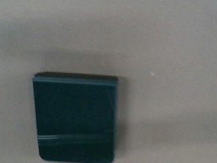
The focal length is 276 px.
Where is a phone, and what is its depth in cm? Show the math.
Pixel: (77, 118)
Opposite edges: (36, 116), (115, 120)
Span in pixels = sqrt((115 - 36)^2 + (120 - 116)^2) = 79 px
Physical span: about 7.0 cm
Depth = focal length * physical span / span in pixels = 276 * 7.0 / 79 = 24.5 cm
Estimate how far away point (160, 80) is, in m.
0.238
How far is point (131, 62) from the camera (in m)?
0.234
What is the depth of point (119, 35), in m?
0.227
